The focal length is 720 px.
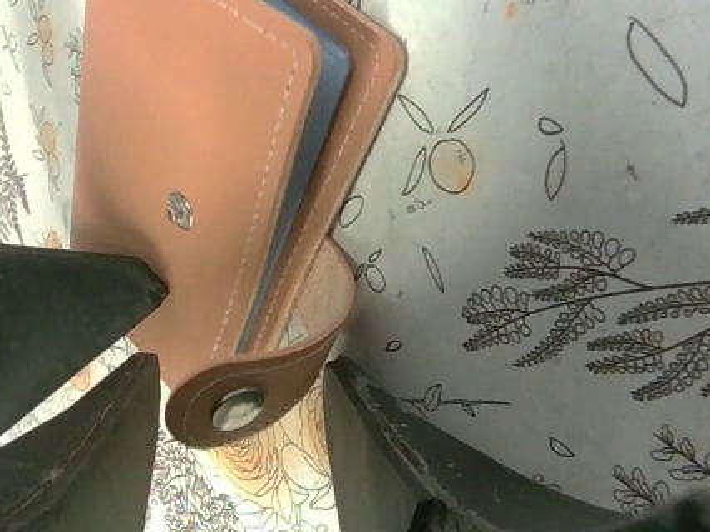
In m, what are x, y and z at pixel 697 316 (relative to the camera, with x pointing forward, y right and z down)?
(0.101, 0.044, 0.007)

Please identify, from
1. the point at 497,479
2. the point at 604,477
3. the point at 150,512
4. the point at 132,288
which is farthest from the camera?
the point at 150,512

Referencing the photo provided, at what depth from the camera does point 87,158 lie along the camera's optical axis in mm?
177

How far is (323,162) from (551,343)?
0.171 feet

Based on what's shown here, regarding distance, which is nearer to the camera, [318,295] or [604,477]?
[604,477]

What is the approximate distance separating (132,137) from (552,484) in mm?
111

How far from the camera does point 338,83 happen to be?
0.423 feet

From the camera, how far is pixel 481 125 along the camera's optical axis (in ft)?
0.390

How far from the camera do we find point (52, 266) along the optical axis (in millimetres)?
167

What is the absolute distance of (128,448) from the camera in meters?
0.108

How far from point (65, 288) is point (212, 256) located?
0.044 meters

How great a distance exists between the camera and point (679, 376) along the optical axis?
104 millimetres

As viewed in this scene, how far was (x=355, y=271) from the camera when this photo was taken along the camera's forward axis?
0.476 feet

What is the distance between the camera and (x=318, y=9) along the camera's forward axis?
0.445ft

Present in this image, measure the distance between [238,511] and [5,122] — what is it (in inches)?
7.15

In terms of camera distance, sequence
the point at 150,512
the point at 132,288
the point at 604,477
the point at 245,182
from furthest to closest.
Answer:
1. the point at 150,512
2. the point at 132,288
3. the point at 245,182
4. the point at 604,477

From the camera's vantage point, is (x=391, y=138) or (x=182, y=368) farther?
(x=182, y=368)

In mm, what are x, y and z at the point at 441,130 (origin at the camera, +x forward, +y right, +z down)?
(124, 14, -23)

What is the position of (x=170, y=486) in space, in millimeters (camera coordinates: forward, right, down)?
(223, -59, 71)

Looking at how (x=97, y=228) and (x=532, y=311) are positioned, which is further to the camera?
(x=97, y=228)

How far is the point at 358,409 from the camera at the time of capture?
114mm

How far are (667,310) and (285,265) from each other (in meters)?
0.072

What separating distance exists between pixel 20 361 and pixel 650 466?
0.145m
